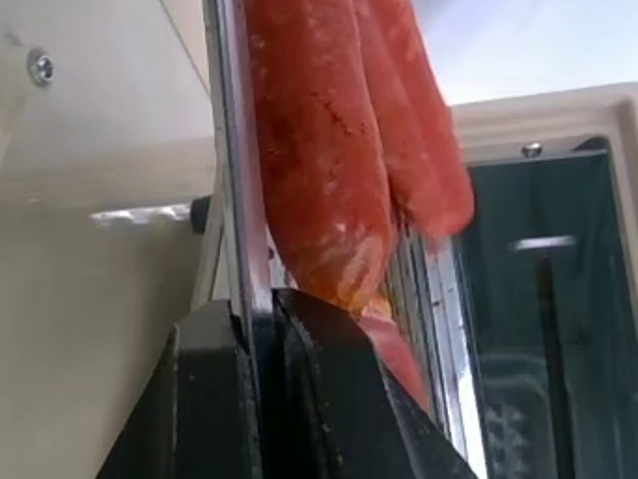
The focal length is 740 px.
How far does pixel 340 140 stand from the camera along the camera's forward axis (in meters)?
0.099

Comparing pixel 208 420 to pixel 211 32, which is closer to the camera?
pixel 208 420

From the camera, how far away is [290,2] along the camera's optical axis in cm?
10.2

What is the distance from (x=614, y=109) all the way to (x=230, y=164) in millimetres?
213

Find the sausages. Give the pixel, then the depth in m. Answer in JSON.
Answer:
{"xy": [305, 107], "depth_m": 0.098}

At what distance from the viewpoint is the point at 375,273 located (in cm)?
10.4

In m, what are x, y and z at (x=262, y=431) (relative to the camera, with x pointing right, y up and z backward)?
(-0.006, -0.020, -0.077)

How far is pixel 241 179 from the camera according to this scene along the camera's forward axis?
0.095 meters

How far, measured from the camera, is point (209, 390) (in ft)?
0.229

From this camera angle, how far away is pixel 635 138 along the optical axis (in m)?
0.263

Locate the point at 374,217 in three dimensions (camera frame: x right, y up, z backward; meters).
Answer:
(0.007, 0.003, -0.100)

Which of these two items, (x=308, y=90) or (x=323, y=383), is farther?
(x=308, y=90)

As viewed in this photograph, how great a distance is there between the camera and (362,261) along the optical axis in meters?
0.100

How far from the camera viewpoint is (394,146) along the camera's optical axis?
14.6cm

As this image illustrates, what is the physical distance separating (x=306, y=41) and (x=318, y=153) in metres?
0.016

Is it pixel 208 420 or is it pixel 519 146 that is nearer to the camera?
pixel 208 420

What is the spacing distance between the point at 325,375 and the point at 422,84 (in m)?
0.090
